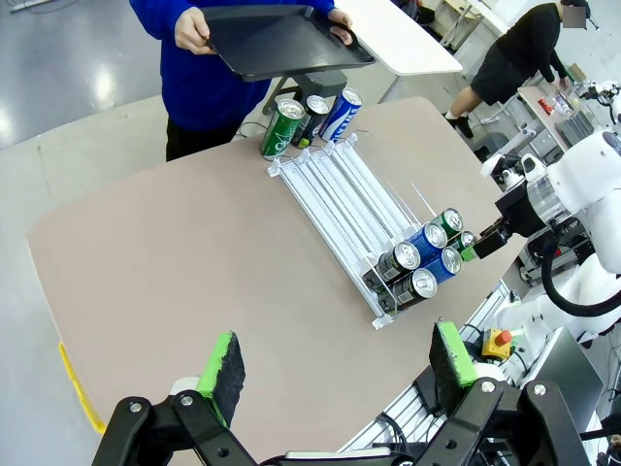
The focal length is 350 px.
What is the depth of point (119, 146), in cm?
154.4
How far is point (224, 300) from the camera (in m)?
0.551
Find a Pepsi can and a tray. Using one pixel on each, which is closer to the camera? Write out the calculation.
Pepsi can: pixel (430, 238), depth: about 58.9 cm
Tray: pixel (264, 41), depth: about 65.0 cm
Compare the depths: 58.9 < 65.0
Closer: Pepsi can
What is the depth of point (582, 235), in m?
2.015
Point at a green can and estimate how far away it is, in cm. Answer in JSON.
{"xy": [451, 220], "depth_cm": 62.8}
